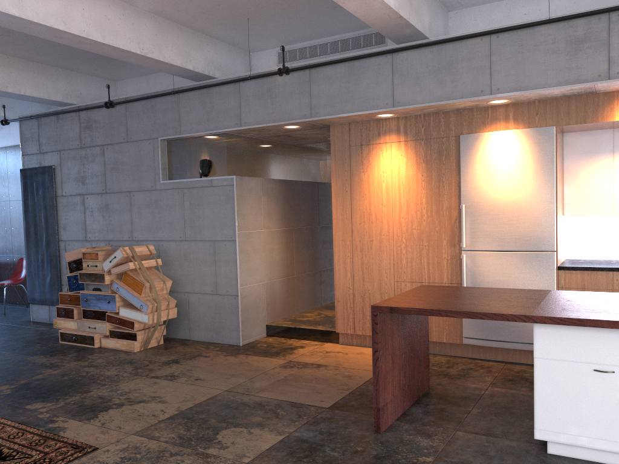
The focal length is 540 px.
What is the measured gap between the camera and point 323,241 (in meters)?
8.63

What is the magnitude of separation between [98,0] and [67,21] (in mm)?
483

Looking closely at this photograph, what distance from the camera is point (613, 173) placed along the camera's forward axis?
558 cm

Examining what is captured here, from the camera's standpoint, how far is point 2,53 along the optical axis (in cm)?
736

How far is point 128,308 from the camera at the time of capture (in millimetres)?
6671

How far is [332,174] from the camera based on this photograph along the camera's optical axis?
6548 mm

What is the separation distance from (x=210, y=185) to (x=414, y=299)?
12.1 ft

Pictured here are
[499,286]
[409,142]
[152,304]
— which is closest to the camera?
[499,286]

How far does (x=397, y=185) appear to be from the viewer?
6.15 m

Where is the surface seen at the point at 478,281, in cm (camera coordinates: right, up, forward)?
(156, -41, 573)

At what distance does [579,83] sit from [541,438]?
3072 millimetres

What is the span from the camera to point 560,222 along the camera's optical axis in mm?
5564

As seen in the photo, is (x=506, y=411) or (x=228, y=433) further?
(x=506, y=411)

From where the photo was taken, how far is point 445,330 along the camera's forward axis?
19.7ft

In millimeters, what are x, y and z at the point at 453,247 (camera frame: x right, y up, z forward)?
(1335, -41, 5885)

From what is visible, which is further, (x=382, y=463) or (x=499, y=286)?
(x=499, y=286)

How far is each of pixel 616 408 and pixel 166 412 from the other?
3.42 meters

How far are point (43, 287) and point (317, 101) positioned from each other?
18.5 ft

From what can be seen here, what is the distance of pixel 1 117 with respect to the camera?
927 centimetres

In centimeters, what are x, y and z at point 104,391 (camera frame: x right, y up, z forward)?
(-219, -142, 515)

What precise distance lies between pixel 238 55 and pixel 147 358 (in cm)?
422

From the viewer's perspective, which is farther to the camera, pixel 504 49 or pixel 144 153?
pixel 144 153

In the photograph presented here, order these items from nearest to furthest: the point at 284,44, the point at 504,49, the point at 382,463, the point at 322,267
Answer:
the point at 382,463, the point at 504,49, the point at 284,44, the point at 322,267
